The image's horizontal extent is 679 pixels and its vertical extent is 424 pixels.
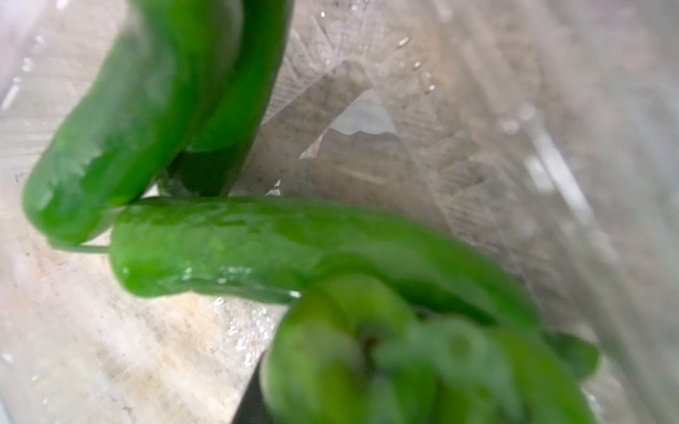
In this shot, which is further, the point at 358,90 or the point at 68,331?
the point at 68,331

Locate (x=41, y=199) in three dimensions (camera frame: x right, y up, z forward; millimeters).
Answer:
(-61, 2, 67)

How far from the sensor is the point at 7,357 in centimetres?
21.8

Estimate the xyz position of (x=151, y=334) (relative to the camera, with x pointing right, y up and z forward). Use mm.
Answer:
(-80, -48, 148)

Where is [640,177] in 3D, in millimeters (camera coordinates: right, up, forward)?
(58, 7, 73)

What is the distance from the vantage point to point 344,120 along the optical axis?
9.0 cm

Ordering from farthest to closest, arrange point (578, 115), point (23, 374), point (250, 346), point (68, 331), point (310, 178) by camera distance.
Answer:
point (23, 374) > point (68, 331) > point (250, 346) > point (310, 178) > point (578, 115)

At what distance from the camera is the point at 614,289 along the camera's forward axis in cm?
8.0

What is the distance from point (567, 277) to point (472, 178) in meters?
0.028

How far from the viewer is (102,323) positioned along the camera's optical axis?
0.528 ft

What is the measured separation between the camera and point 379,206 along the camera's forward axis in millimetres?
94

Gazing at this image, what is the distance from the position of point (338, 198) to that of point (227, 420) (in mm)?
102

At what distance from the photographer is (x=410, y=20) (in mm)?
78

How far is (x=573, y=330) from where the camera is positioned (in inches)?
3.38

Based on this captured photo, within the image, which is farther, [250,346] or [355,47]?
[250,346]

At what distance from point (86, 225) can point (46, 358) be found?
0.606 ft

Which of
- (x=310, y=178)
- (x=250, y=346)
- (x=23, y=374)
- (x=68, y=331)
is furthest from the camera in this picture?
(x=23, y=374)

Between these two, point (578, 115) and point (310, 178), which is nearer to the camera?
point (578, 115)

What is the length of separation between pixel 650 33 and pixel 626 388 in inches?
2.69

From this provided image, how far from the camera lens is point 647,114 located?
6.9cm

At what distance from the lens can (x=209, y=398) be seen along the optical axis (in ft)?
0.473

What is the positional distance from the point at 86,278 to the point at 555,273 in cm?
18.1
